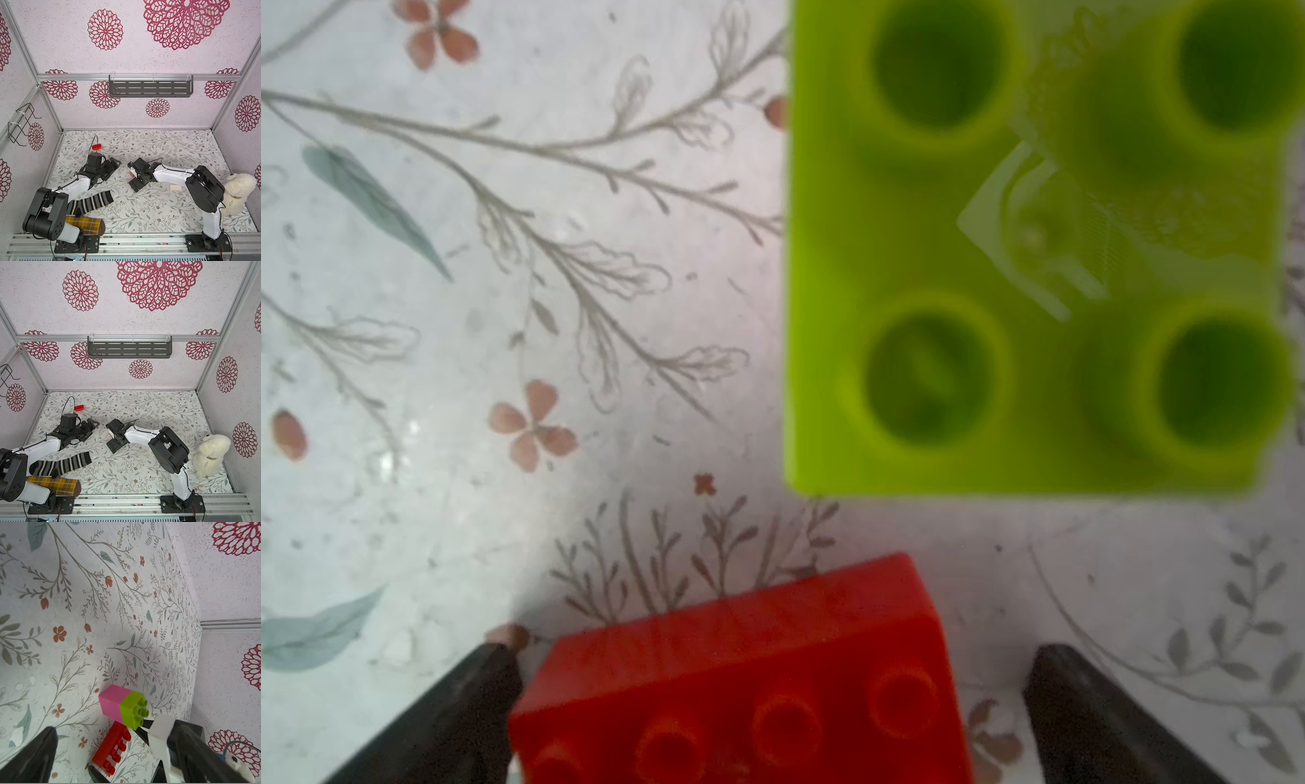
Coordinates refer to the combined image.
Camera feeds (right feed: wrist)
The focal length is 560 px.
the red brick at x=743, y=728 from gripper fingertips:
1.6 centimeters
